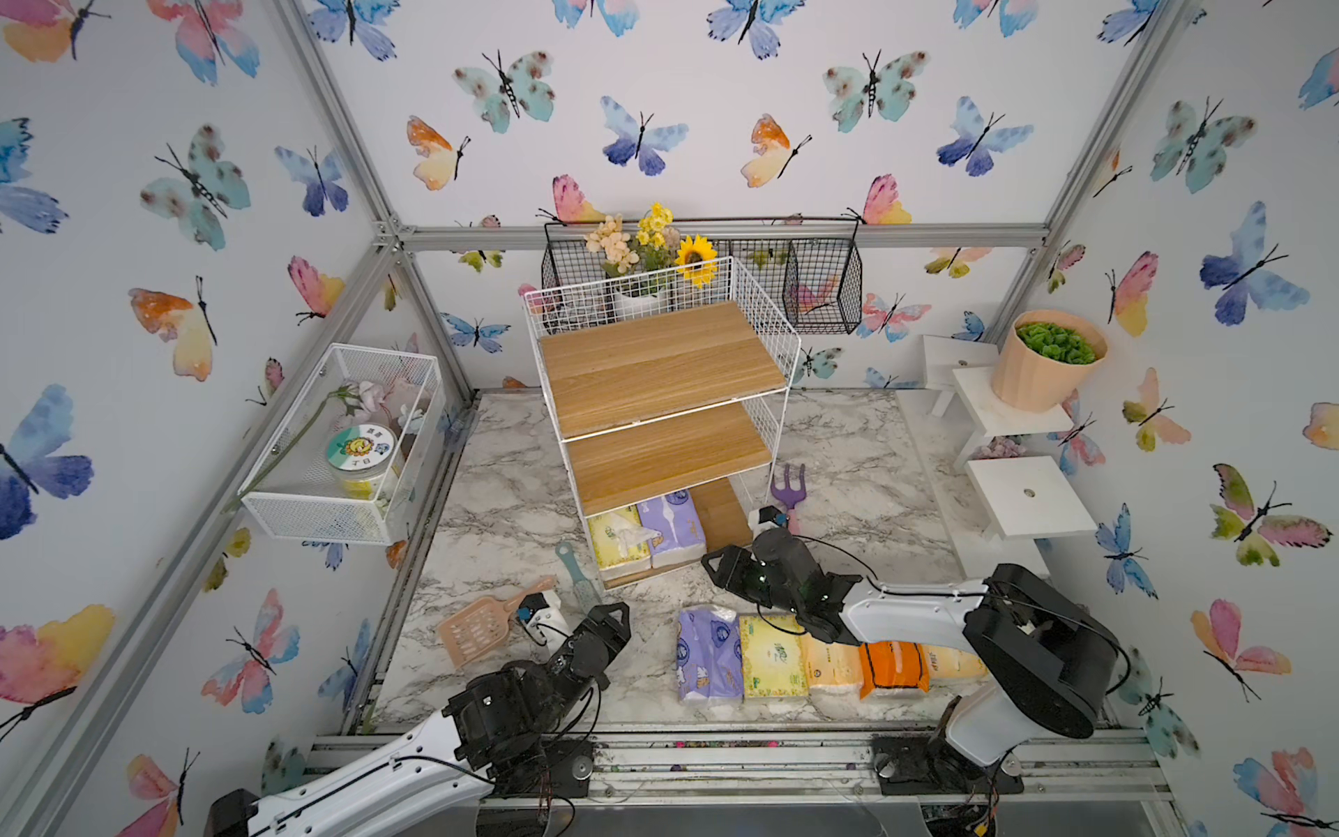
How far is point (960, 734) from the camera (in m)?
0.62
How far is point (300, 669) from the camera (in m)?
0.75
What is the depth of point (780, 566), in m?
0.68
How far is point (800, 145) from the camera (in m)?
0.86
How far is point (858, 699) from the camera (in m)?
0.81
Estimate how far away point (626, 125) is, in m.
0.83
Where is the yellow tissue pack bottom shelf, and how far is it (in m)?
(621, 537), 0.909 m
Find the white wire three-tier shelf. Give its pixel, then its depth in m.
(671, 382), 0.672 m
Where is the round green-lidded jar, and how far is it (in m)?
(360, 454), 0.659 m
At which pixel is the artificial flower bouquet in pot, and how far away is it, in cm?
(642, 257), 86.9 cm
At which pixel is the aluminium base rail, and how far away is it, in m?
(837, 771), 0.758 m
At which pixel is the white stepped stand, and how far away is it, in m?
(988, 516), 0.854 m
